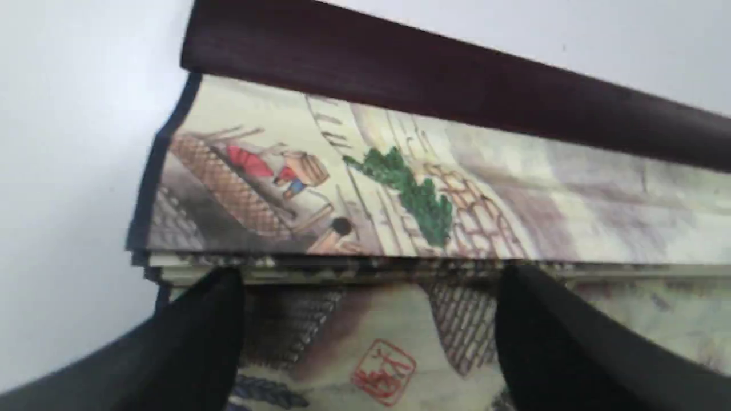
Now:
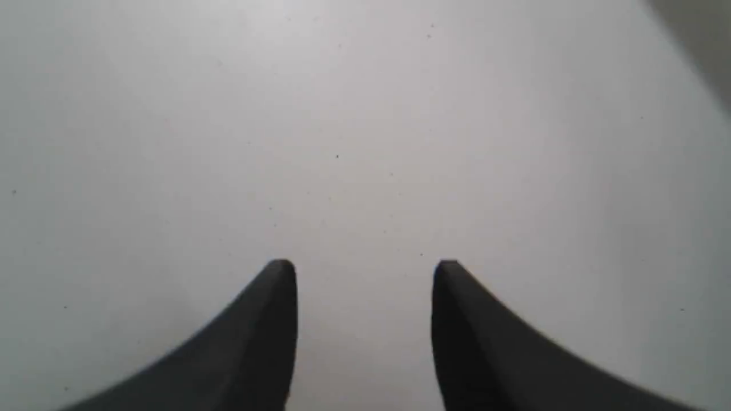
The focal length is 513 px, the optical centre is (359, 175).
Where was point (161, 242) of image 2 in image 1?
out of view
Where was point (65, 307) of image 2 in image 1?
out of view
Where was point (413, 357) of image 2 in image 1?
out of view
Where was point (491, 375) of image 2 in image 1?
on the gripper
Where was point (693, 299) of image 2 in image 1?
out of view
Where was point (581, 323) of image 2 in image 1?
out of view
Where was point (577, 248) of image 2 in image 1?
out of view
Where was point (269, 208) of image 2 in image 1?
out of view
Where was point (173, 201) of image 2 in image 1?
out of view
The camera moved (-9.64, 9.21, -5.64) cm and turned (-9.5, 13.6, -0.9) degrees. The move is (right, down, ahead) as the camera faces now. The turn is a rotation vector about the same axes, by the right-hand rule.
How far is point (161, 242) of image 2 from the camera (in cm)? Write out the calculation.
Match in image 1: out of view, so can't triangulate
Estimated depth: about 17.3 cm
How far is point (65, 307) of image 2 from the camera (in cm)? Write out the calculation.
Match in image 1: out of view, so can't triangulate
Estimated depth: about 16.5 cm
